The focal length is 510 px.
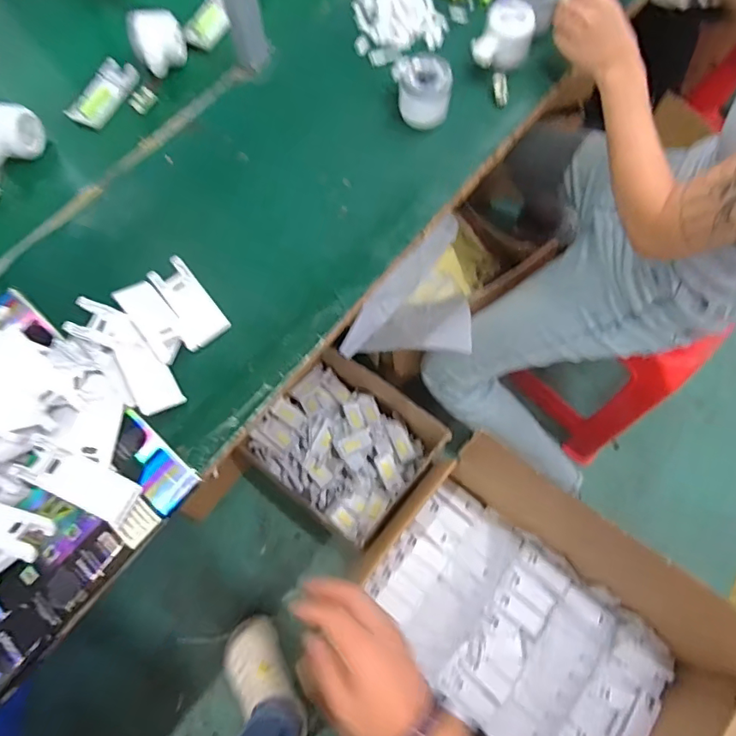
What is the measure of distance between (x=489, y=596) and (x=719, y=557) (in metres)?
0.53

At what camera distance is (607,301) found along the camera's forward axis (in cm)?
76.8

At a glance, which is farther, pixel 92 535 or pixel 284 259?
pixel 284 259

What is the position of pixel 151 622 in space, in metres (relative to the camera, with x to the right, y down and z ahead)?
(-0.457, 0.532, 1.099)

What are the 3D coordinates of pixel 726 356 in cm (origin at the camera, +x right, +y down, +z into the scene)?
(87.0, -3.2, 127.2)

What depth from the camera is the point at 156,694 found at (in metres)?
1.08

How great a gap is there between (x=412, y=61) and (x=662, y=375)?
2.097 ft

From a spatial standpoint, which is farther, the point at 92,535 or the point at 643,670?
the point at 643,670

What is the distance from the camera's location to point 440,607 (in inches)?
40.07

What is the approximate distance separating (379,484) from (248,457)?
29.2 cm

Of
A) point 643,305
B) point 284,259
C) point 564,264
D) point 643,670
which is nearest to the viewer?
point 284,259

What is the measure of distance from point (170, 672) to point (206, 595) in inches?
6.32

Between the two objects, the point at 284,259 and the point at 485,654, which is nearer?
the point at 284,259

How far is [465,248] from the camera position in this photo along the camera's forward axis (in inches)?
43.02

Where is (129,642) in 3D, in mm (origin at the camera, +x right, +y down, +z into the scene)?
(-499, 570, 1093)

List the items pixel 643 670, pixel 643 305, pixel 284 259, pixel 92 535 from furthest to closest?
1. pixel 643 670
2. pixel 643 305
3. pixel 284 259
4. pixel 92 535

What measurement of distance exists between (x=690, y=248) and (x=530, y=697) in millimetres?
831

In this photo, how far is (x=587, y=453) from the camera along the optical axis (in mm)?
1156

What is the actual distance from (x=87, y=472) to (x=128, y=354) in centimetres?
11.6

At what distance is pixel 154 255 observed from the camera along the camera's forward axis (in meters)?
0.57

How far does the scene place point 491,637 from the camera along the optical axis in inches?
39.21

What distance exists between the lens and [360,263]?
1.825ft

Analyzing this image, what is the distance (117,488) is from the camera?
0.48m
